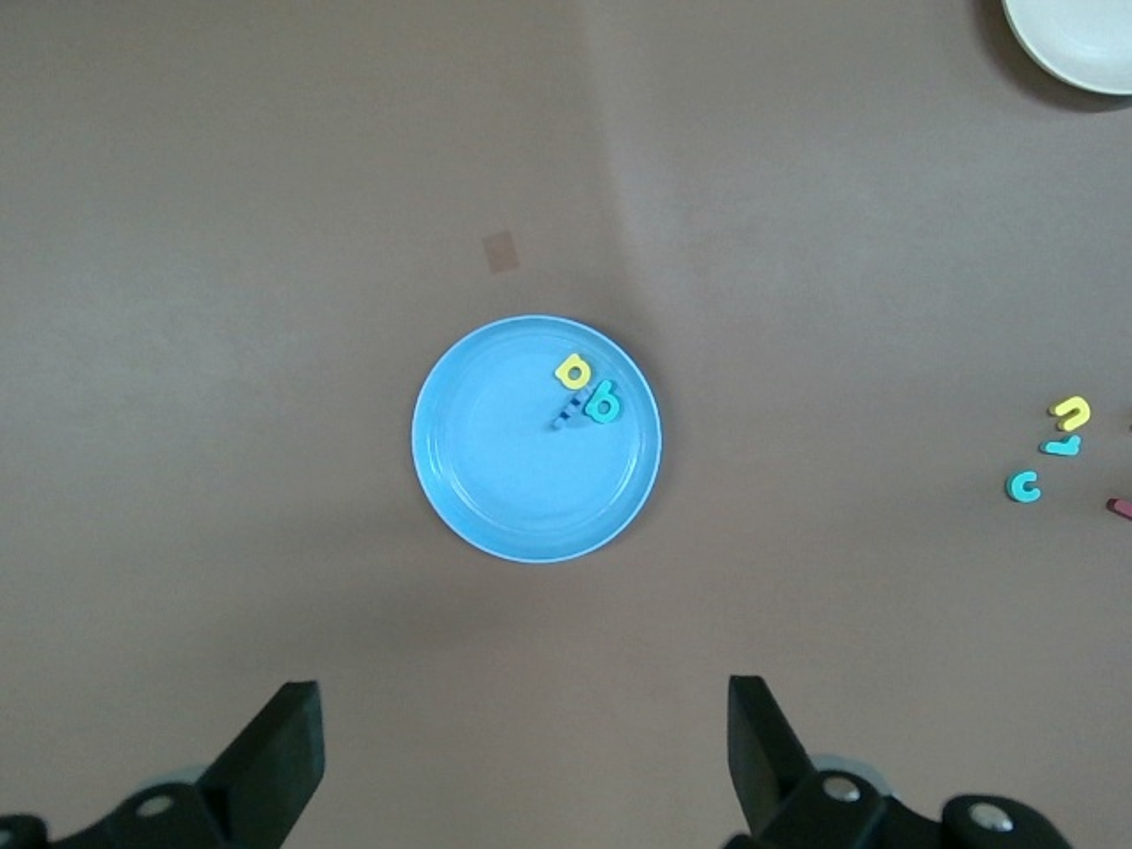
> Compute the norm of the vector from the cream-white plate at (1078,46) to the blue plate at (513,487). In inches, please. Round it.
approx. 22 in
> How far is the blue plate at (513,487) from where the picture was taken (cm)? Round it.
approx. 57 cm
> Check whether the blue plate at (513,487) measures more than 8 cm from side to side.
yes
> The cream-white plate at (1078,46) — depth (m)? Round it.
approx. 0.51 m
